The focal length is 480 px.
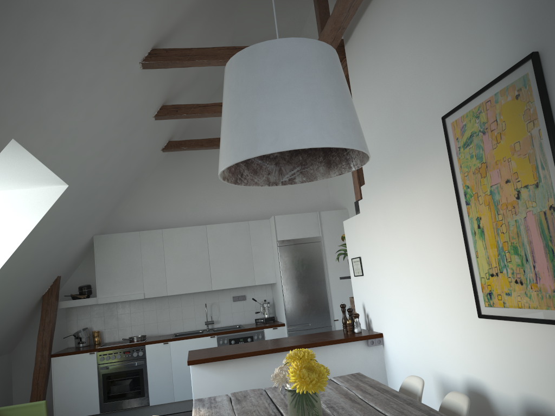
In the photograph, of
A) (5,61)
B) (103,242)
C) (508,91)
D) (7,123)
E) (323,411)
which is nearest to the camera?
(508,91)

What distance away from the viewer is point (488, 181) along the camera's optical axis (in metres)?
2.49

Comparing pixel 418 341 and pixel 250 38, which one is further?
pixel 250 38

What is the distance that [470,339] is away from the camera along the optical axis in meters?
2.84

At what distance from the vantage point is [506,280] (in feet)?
7.95

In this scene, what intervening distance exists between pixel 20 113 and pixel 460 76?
269 centimetres

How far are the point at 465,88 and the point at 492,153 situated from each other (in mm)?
456

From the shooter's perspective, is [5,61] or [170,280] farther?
[170,280]

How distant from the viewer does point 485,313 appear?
263cm

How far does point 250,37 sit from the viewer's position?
21.4 ft

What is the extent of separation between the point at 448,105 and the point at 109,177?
3967 millimetres

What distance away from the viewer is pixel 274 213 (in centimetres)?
737

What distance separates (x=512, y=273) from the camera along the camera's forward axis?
7.77 feet

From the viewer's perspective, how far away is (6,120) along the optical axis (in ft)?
9.74

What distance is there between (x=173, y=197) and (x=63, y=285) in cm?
195

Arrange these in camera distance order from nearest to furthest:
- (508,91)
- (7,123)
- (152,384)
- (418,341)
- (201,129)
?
(508,91)
(7,123)
(418,341)
(152,384)
(201,129)

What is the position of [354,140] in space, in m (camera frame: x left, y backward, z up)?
(-0.32, -1.99, 0.28)

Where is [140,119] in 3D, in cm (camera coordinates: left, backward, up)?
(148, -522, 96)

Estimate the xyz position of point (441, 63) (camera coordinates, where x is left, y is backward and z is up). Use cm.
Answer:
(-98, -288, 87)

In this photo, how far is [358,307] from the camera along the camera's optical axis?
4.75 meters

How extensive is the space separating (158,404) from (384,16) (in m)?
5.06

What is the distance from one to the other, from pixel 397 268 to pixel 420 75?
58.1 inches

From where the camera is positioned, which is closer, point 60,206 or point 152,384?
point 60,206
